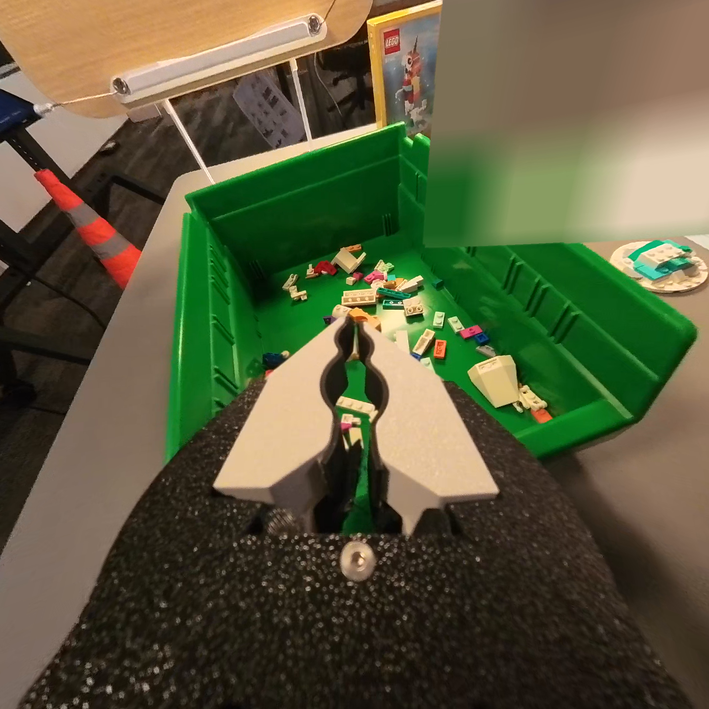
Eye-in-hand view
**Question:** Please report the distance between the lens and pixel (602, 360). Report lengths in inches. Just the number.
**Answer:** 6.0

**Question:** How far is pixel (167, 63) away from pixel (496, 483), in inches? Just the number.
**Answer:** 16.3

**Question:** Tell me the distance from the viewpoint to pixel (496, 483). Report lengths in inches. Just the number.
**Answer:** 2.6

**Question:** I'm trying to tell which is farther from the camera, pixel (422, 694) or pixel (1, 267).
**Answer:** pixel (1, 267)

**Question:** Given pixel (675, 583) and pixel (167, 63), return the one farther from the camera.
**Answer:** pixel (167, 63)

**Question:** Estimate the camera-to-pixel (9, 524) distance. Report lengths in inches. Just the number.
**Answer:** 40.0

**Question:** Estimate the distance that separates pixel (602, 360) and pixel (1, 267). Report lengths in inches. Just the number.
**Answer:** 118.6

